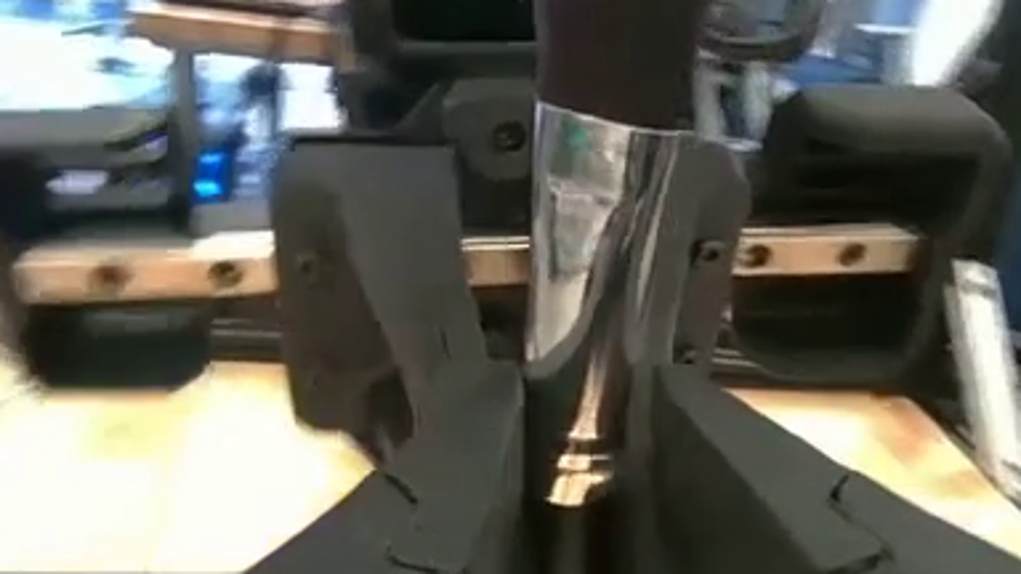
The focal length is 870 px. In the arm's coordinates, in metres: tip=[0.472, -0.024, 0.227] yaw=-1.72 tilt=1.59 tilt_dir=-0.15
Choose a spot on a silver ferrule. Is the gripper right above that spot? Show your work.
Silver ferrule: pixel (604, 163)
Spot straight below the gripper: (593, 405)
Offset right in the picture ≈ -0.002 m
Offset up in the picture ≈ -0.004 m
Picture right, in the arm's axes = (cos(yaw), sin(yaw)) = (cos(-1.72), sin(-1.72)) = (-0.149, -0.989)
Picture up, in the arm's axes = (-sin(yaw), cos(yaw)) = (0.989, -0.149)
Move = offset right × picture right + offset up × picture up = -0.002 × (-0.149, -0.989) + (-0.004) × (0.989, -0.149) = (-0.004, 0.003) m
Target = tip + move = (0.472, -0.024) + (-0.004, 0.003) = (0.468, -0.021) m
Length of the move = √((-0.004)² + 0.003²) = 0.005 m
Lined up (within 0.02 m)? 0.005 < 0.02, so yes
